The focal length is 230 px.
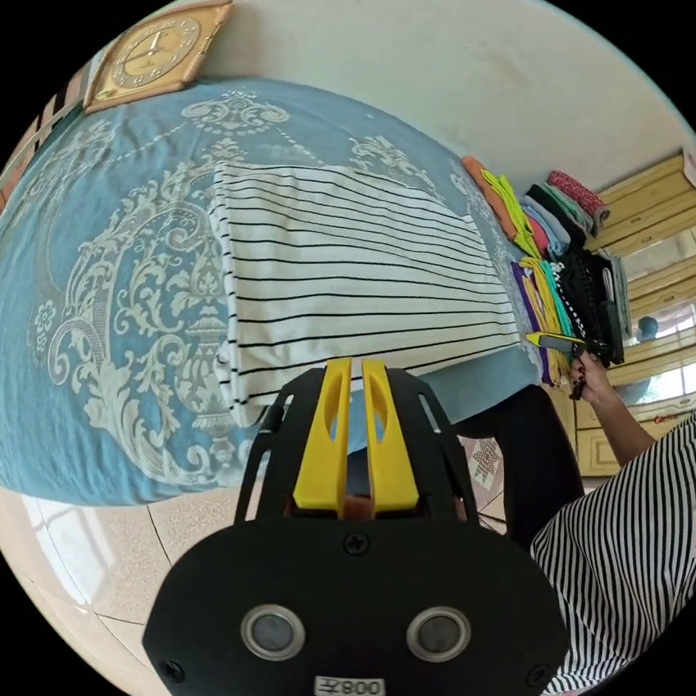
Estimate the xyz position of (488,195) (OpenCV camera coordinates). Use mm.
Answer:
(630, -720, 812)

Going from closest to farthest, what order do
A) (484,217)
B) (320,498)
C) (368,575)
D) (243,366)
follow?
1. (368,575)
2. (320,498)
3. (243,366)
4. (484,217)

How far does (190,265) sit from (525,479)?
0.81m

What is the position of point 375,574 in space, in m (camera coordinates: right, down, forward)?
(0.006, 0.051, 0.036)

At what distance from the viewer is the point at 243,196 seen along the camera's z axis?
0.922 ft

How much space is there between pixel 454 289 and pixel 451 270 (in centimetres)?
5.9

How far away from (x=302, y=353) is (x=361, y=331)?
0.08 meters

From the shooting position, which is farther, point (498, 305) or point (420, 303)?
point (498, 305)

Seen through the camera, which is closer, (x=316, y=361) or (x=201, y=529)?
(x=316, y=361)

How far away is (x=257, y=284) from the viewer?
0.844ft

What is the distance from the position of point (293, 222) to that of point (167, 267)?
0.610 ft

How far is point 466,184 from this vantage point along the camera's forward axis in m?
0.77

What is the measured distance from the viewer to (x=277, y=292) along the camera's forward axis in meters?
0.27

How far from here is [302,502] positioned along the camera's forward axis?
0.187ft

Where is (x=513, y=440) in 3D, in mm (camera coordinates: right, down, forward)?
(467, 250, 506)

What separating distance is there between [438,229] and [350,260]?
0.32 m

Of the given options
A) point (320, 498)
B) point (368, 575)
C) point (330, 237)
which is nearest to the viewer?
point (368, 575)

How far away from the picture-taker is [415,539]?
0.04 meters

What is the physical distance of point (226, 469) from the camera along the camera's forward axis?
0.21 meters

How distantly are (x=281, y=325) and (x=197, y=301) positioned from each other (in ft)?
0.37

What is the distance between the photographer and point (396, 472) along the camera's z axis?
0.07 metres

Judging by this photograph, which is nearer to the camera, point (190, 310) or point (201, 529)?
point (190, 310)

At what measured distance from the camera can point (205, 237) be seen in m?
0.27
